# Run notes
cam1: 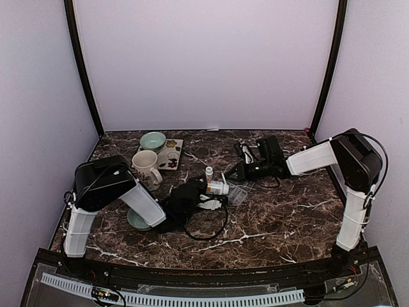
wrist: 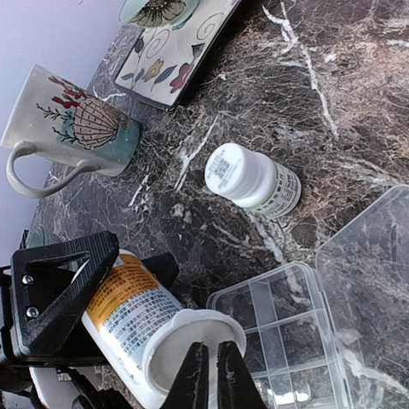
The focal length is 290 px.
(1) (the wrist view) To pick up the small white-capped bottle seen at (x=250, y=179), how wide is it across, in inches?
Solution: 1.1
